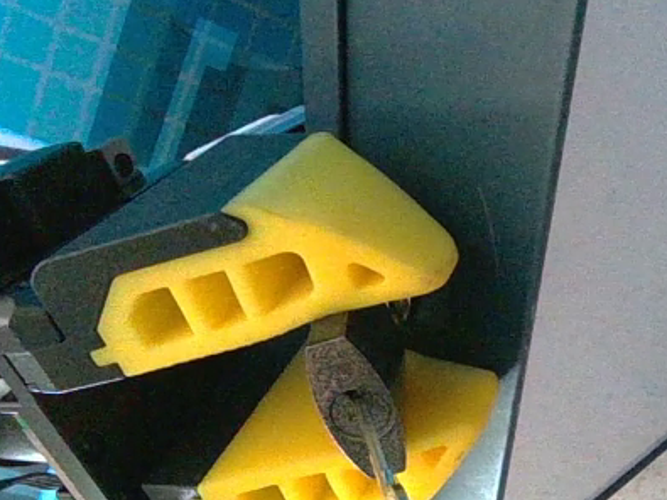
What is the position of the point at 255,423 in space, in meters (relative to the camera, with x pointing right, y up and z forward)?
(-0.016, -0.036, 0.136)

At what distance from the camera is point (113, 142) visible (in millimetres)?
161

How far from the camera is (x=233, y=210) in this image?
108 millimetres

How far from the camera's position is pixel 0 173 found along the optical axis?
0.474 feet

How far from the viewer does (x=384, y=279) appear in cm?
11.1

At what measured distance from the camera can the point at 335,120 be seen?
0.459ft

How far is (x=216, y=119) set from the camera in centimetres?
60.4

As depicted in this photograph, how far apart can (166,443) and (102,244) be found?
56 millimetres

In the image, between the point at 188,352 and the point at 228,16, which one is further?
the point at 228,16

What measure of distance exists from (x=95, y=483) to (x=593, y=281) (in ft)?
0.355

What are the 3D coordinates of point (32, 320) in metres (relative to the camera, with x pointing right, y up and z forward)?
(-0.051, -0.012, 0.119)

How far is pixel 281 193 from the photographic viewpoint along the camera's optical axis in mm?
112

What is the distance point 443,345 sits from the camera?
13.8 cm

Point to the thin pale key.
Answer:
(397, 490)

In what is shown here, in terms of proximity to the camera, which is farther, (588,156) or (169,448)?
(169,448)

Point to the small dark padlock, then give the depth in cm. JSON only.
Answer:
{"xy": [352, 396], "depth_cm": 11.5}

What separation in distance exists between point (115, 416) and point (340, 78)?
82mm

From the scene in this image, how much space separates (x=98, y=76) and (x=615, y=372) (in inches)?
20.90

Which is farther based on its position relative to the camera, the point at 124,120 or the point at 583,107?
the point at 124,120
